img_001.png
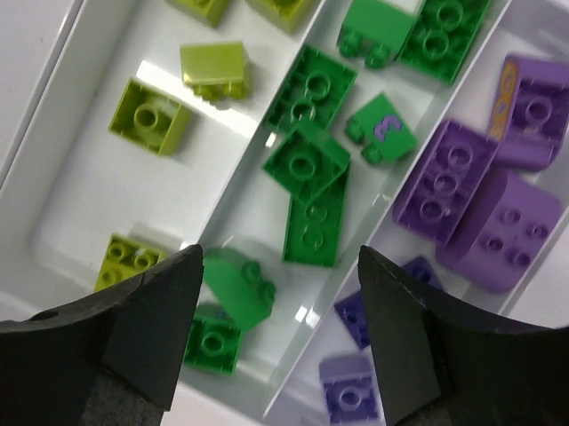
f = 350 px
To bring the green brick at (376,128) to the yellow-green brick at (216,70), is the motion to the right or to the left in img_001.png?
left

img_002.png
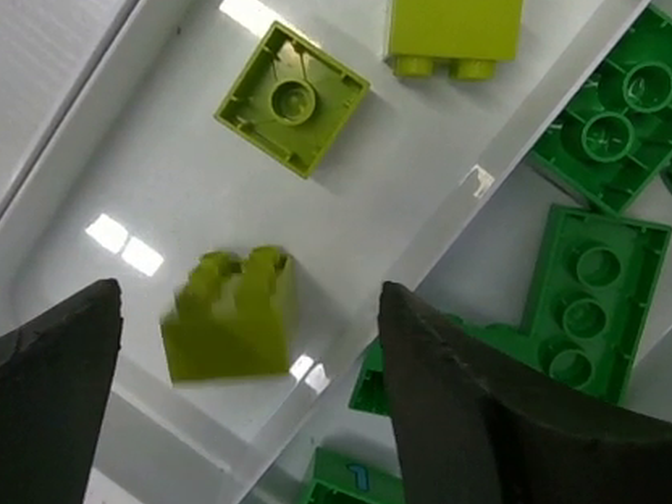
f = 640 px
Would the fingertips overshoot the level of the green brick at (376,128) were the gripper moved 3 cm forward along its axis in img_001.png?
no

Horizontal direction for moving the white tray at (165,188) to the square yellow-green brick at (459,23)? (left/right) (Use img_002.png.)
right

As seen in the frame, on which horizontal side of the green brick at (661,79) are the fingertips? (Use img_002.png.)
left

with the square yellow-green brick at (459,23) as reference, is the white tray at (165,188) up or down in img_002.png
down

